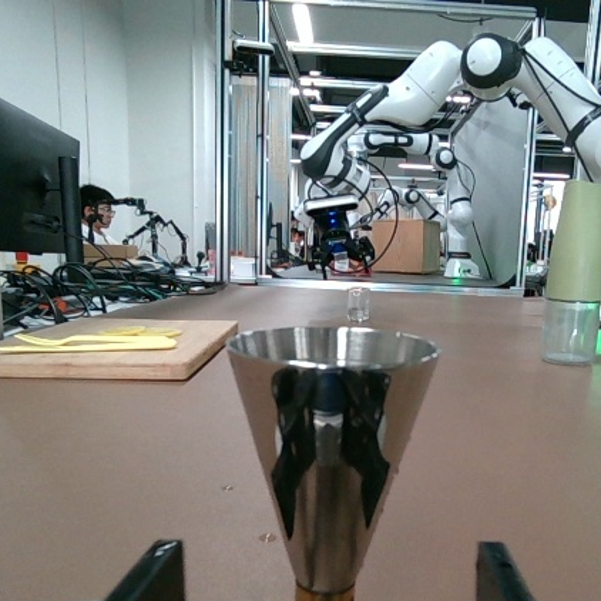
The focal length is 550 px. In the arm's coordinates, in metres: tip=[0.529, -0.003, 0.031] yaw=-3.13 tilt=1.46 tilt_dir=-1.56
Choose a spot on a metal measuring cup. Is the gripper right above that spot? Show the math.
Metal measuring cup: pixel (331, 486)
Spot straight below the gripper: below the image
Gap right in the image ≈ 0.002 m
Gap up in the image ≈ -0.042 m, after correcting for the viewing angle (in raw pixels, the point is above the landing spot)
Image right, in the arm's axes = (cos(yaw), sin(yaw)) = (cos(-3.13), sin(-3.13)) = (-1.000, -0.012)
Image up, in the arm's axes = (-sin(yaw), cos(yaw)) = (0.012, -1.000)
Move = gap right * image right + gap up * image up = 0.002 * (-1.000, -0.012) + (-0.042) * (0.012, -1.000) = (-0.003, 0.042) m
New position = tip + move = (0.529, -0.003) + (-0.003, 0.042) = (0.526, 0.039) m
Length of the move = sqrt((-0.003)^2 + 0.042^2) = 0.042 m
Lined up (within 0.02 m)? 0.042 >= 0.02, so no
